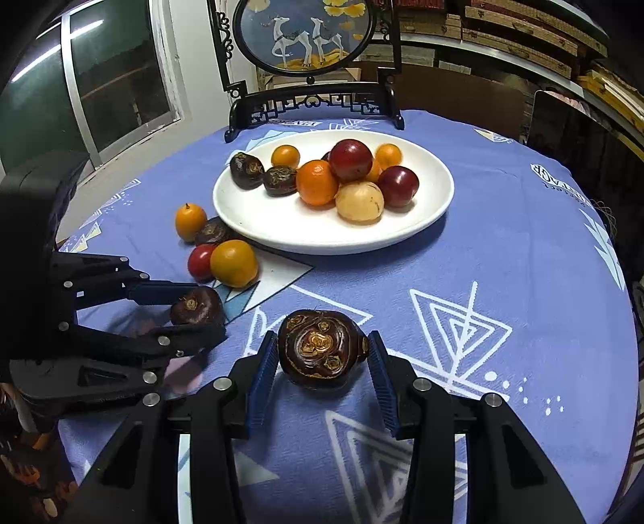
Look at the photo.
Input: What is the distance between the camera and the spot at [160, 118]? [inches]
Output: 37.8 inches
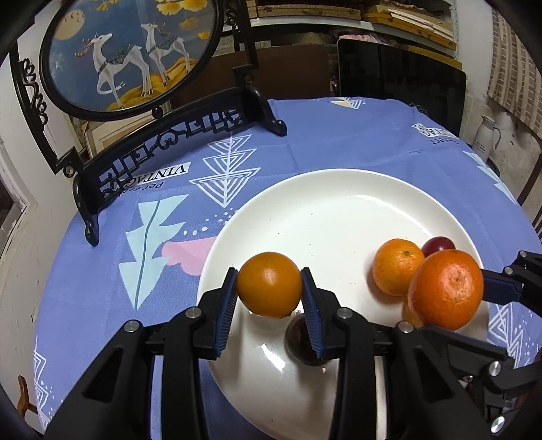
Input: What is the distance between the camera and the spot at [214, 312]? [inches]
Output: 3.2 inches
